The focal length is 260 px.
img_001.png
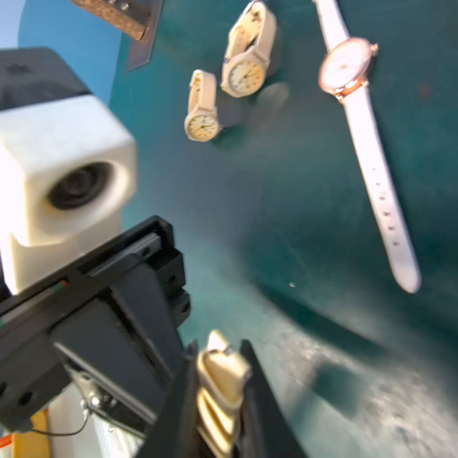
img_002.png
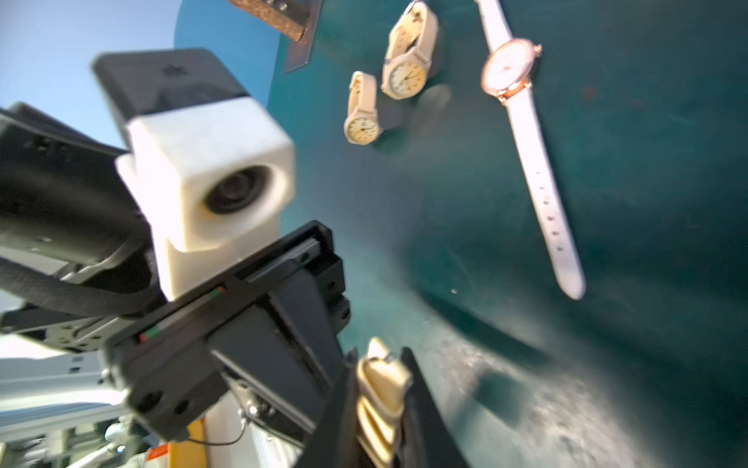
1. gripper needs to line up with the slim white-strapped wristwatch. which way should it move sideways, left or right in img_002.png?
right
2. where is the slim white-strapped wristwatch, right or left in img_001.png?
right
